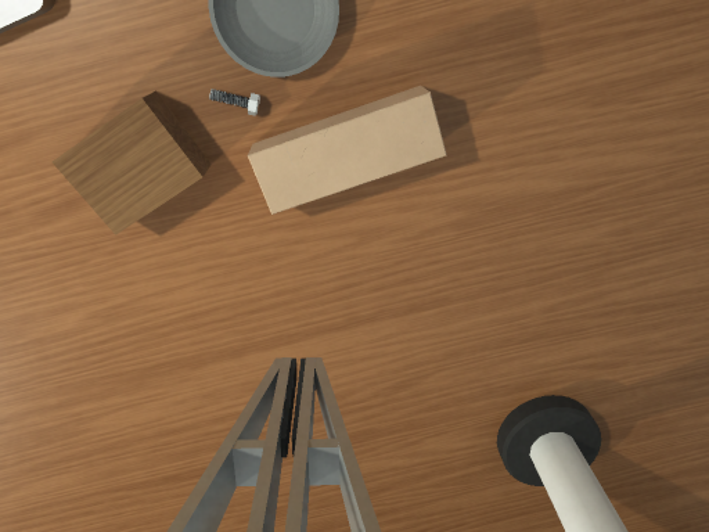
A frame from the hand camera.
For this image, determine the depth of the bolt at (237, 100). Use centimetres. 38.9 cm
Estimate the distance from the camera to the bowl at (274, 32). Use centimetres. 37.9 cm
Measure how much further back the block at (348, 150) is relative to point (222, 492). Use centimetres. 28.5 cm
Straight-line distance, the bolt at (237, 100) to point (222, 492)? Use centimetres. 33.5 cm
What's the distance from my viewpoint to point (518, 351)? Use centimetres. 49.5 cm
